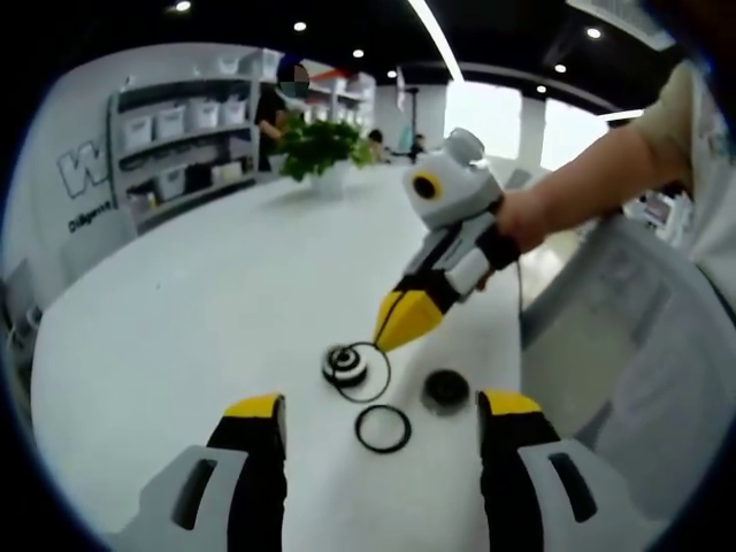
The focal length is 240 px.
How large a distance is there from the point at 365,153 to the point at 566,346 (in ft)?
2.56

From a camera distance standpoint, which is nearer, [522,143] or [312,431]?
[312,431]

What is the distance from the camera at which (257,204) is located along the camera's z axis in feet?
2.55

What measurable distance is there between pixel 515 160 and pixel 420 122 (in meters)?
2.11

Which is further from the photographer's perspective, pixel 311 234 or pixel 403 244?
pixel 311 234

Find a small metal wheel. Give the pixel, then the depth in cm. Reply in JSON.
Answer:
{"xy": [344, 366], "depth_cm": 20.9}

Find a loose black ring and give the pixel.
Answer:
[384,428]

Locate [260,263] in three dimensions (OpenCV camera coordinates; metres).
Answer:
(-0.209, -0.035, 0.404)

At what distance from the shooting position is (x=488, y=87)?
339.3 centimetres

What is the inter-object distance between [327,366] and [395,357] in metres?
0.07

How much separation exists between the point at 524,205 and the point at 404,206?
0.53 meters

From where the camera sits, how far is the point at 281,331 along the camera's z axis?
0.879ft

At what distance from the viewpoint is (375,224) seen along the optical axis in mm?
563

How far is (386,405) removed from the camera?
0.633 ft

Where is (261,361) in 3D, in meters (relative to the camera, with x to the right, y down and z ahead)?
(-0.121, 0.083, 0.229)

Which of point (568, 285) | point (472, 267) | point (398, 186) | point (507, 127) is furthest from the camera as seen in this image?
point (507, 127)

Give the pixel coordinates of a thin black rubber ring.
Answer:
(368, 373)

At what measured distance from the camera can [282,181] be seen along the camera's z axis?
1175 millimetres

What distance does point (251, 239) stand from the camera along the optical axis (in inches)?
19.62

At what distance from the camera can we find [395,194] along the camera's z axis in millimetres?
834
